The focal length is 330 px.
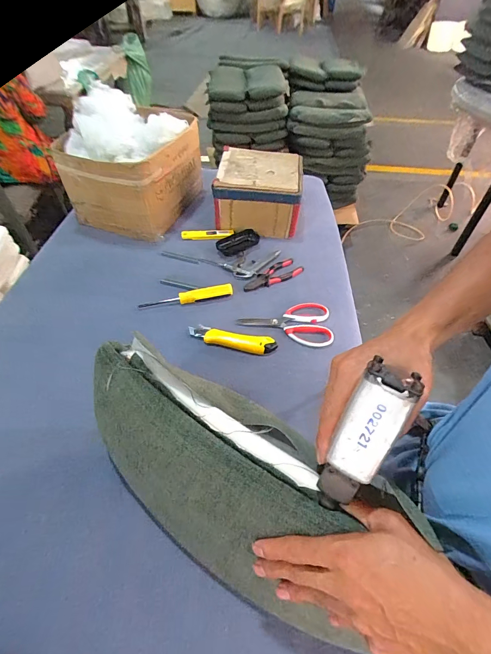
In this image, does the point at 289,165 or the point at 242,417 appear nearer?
the point at 242,417

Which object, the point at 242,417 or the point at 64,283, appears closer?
the point at 242,417

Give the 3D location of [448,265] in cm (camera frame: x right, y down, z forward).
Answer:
(133.3, -40.6, 214.7)

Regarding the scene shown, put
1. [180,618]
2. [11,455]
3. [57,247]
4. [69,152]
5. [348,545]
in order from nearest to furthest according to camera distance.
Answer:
[348,545]
[180,618]
[11,455]
[69,152]
[57,247]

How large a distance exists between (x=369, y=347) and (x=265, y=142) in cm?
200.9

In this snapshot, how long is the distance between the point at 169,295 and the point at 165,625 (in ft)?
1.754

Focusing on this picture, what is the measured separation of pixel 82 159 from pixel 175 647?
86.2 cm

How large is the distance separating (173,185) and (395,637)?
0.894 m

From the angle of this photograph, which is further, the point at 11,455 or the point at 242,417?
the point at 11,455

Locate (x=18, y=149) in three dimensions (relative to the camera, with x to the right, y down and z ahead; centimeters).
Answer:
(-112.0, -87.6, 160.9)

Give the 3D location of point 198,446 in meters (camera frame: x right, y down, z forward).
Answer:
(-0.045, 0.115, 0.314)

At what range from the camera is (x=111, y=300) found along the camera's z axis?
684 millimetres

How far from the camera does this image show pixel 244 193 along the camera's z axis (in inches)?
31.74

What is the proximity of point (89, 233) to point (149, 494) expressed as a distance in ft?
2.371

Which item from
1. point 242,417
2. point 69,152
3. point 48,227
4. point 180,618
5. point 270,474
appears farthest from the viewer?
point 48,227

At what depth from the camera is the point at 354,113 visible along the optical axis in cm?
185.6

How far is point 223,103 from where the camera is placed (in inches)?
71.86

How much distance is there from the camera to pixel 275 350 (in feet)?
2.035

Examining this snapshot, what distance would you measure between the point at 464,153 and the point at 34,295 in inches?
93.79

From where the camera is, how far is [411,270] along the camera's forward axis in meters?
2.110

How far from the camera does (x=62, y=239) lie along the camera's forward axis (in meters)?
0.849

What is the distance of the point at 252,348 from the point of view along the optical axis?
622mm

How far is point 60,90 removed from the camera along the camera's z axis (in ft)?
5.923
